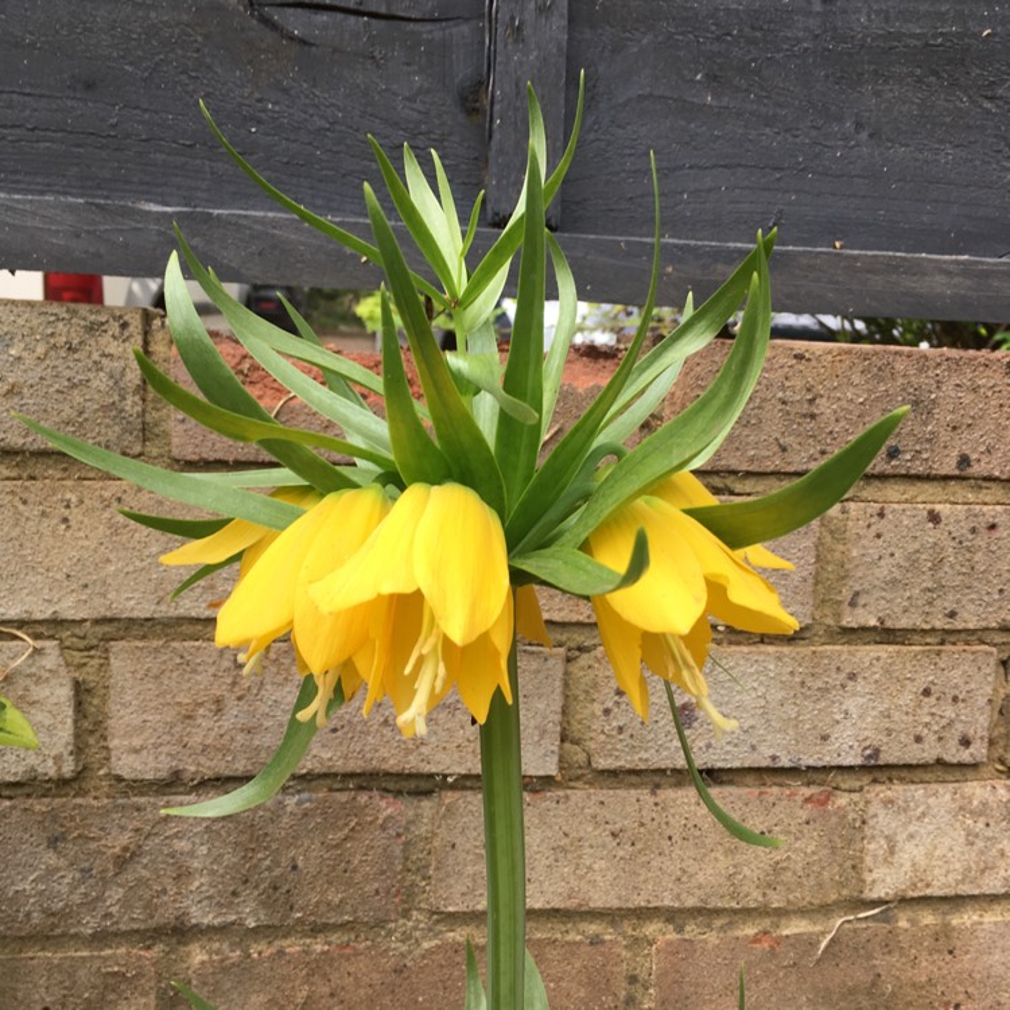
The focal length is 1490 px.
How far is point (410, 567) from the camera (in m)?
0.43
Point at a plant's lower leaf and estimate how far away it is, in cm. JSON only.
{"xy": [177, 484], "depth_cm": 47.0}
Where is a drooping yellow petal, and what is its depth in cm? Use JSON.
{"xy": [461, 562], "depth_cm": 43.5}
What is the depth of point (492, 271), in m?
0.53
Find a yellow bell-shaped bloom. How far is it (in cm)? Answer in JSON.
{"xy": [431, 602], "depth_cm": 42.4}
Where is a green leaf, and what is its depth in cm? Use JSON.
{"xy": [524, 349], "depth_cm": 47.3}
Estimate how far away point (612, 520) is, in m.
0.46
